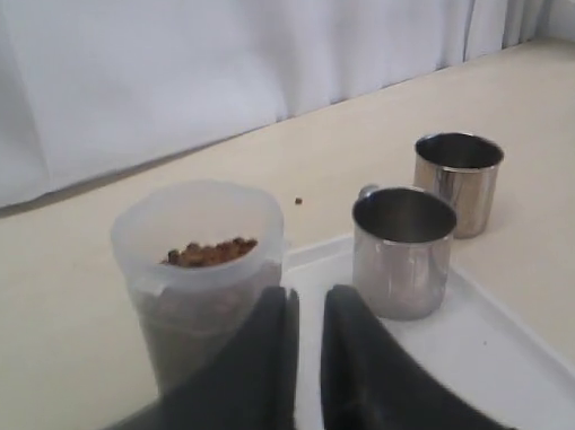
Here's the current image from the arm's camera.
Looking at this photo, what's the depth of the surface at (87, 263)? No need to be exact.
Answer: I'd say 524 mm.
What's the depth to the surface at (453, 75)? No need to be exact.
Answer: I'd estimate 914 mm.
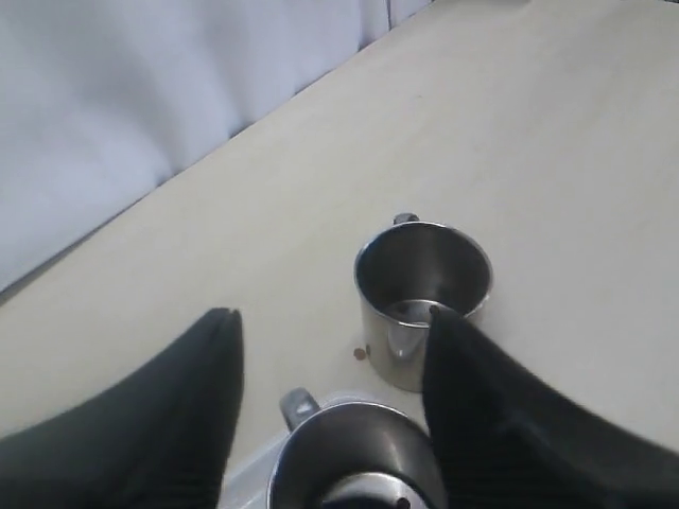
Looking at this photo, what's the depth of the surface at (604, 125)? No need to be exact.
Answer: I'd say 528 mm.
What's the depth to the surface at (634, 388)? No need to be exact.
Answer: I'd estimate 330 mm.
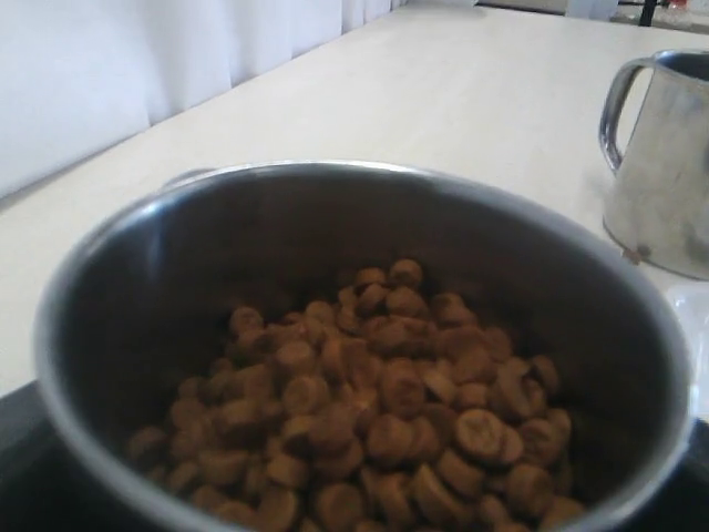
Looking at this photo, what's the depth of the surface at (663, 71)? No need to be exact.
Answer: I'd say 229 mm.
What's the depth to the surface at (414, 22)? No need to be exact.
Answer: I'd estimate 719 mm.
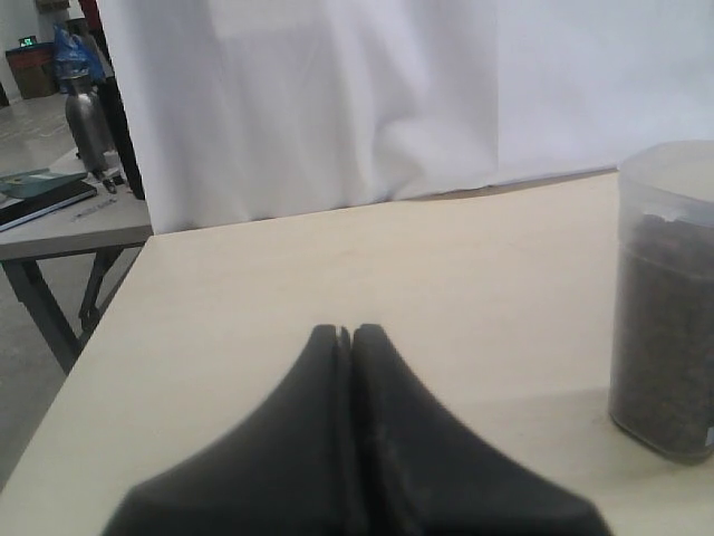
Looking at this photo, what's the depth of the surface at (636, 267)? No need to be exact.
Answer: I'd say 290 mm.
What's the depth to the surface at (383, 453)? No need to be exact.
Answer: I'd estimate 68 mm.
